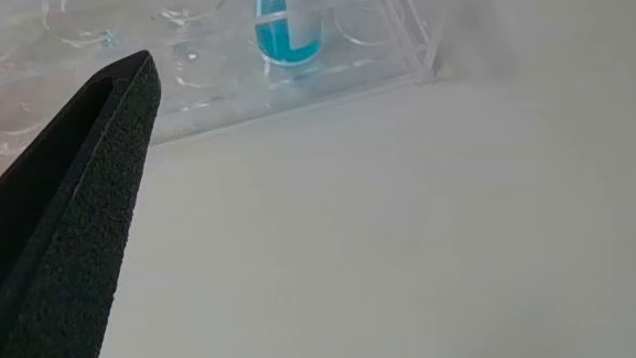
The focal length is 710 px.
6.9 inches — is the spot at x=500, y=170 closer than that to the camera?
=> nope
I'd like the distance from the camera to the spot at x=351, y=116. Answer in a sentence.
=> The camera is 13 inches from the spot at x=351, y=116.
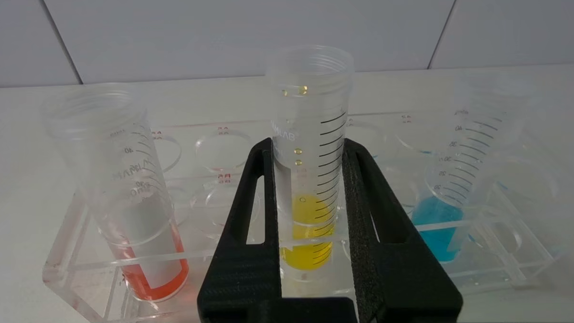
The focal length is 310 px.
5.9 inches — is the spot at x=562, y=123 closer than that to the camera?
=> nope
I'd like the distance from the camera to the spot at x=80, y=224. Answer in a sentence.
=> The camera is 9 inches from the spot at x=80, y=224.
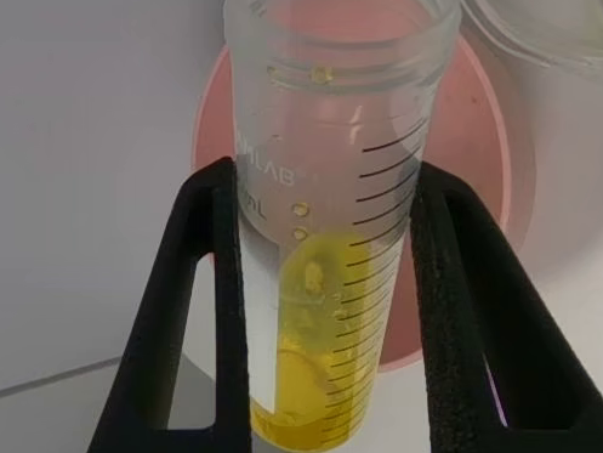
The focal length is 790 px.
6.2 inches — is the spot at x=522, y=102 closer than that to the camera?
=> nope
I'd like the distance from the camera to the tube at x=334, y=270. Answer in a sentence.
=> The camera is 5 inches from the tube at x=334, y=270.
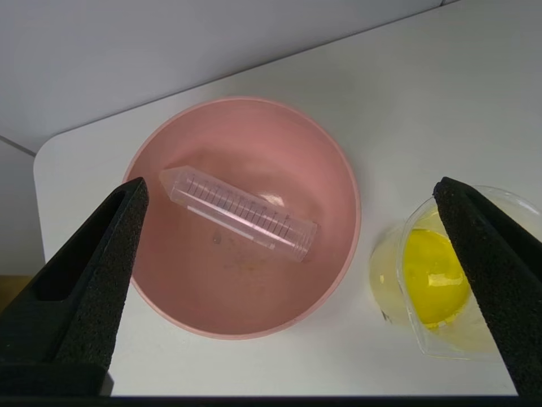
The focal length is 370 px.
19 inches — is the pink bowl at x=326, y=159 closer than that to the camera?
=> yep
I'd like the distance from the camera to the spot at x=90, y=86. Answer in a sentence.
=> The camera is 11 inches from the spot at x=90, y=86.
